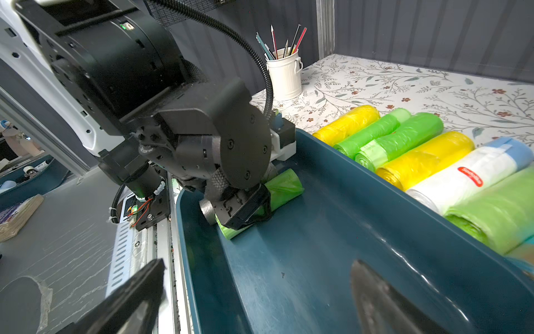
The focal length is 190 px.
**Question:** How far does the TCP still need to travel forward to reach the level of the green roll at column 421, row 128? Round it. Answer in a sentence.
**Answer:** Along where the gripper points, the separation between its tips and the green roll at column 421, row 128 is 24 cm.

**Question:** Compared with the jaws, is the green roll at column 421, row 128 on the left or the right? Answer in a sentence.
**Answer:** With respect to the fingers, the green roll at column 421, row 128 is located on the right.

